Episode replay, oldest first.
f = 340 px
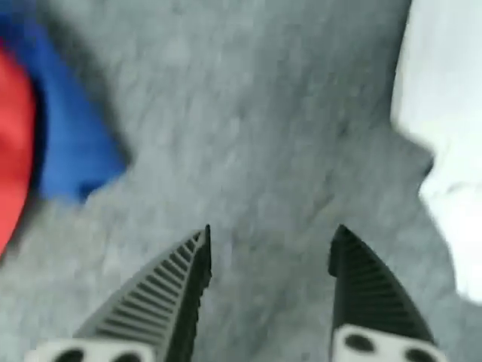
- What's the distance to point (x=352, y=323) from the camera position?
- ~8.1 centimeters
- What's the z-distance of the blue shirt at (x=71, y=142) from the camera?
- ~15.7 centimeters
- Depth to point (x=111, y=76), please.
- ~17.2 centimeters
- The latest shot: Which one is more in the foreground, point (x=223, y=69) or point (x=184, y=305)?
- Point (x=184, y=305)
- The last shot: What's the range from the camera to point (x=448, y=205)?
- ~21.0 centimeters
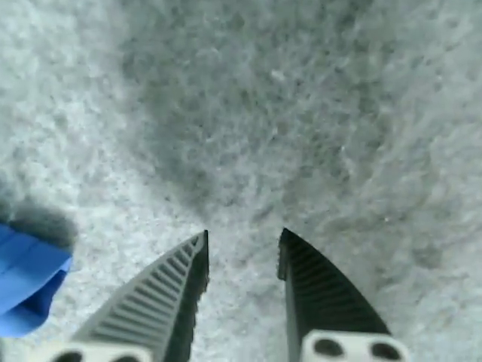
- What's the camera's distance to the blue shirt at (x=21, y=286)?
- ~10.6 centimeters
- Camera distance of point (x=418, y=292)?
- ~17.0 centimeters
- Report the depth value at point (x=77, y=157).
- ~10.6 centimeters
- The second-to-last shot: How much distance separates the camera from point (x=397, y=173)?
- ~20.2 centimeters
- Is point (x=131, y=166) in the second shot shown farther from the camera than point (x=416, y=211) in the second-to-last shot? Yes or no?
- No
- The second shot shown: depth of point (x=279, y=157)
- ~11.2 centimeters
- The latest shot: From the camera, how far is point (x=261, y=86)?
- ~9.7 centimeters
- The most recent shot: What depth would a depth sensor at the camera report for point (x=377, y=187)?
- ~12.4 centimeters
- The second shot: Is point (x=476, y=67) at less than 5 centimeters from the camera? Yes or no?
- No
